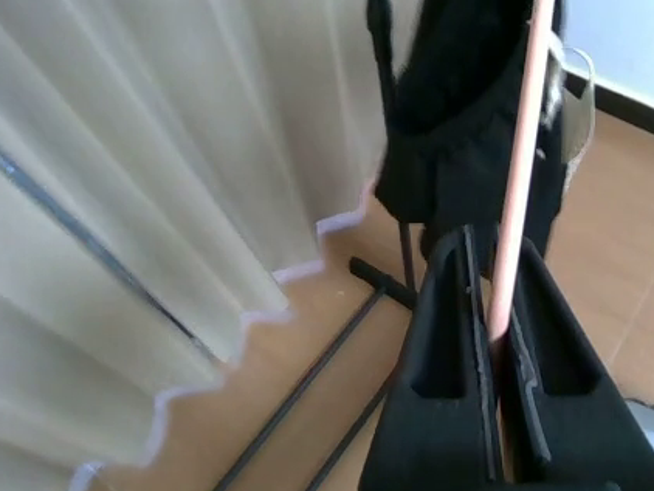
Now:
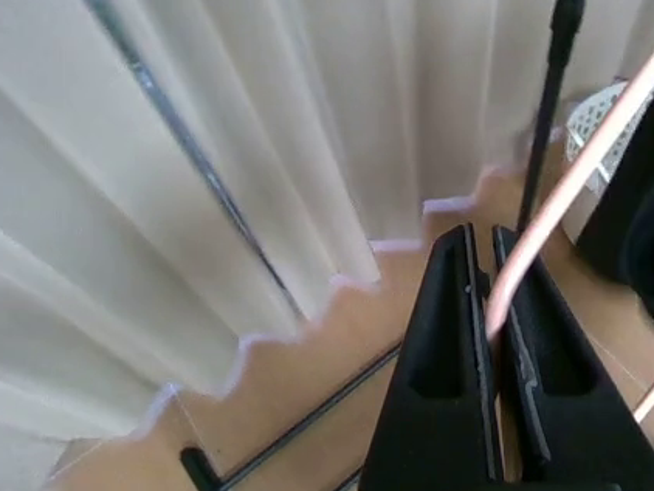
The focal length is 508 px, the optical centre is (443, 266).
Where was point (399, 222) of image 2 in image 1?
[296, 248]
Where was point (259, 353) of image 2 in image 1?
[179, 408]
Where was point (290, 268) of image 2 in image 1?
[191, 312]
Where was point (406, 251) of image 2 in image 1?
[311, 274]
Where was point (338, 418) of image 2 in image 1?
[276, 449]
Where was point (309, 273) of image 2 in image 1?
[212, 313]
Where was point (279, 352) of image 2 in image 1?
[201, 401]
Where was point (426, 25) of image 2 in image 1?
[269, 53]
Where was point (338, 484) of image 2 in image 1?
out of view
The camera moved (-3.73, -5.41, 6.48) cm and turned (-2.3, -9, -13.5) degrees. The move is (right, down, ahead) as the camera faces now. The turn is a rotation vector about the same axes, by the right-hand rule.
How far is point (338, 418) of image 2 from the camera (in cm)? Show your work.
In image 1: (276, 449)
Lens distortion: small
Corrected for the turn = (276, 449) rotated by (2.3, 9, 13.5) degrees = (328, 387)
Shift in y = 387 - 418 = -31 px
Pixels from centre = 387 - 266 = 121 px
Depth = (focal length × move down - pixels from centre × move ahead) / shift = (508 × (-5.41) - 121 × 6.48) / (-31) = (-2748.28 - 784.08) / (-31) = -3532.36 / (-31) = 113.9 cm
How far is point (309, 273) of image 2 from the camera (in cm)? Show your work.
In image 1: (212, 313)
Lens distortion: small
Corrected for the turn = (212, 313) rotated by (2.3, 9, 13.5) degrees = (300, 248)
Shift in y = 248 - 273 = -25 px
Pixels from centre = 248 - 266 = -18 px
Depth = (focal length × move down - pixels from centre × move ahead) / shift = (508 × (-5.41) - (-18) × 6.48) / (-25) = (-2748.28 - (-116.64)) / (-25) = -2631.64 / (-25) = 105.3 cm
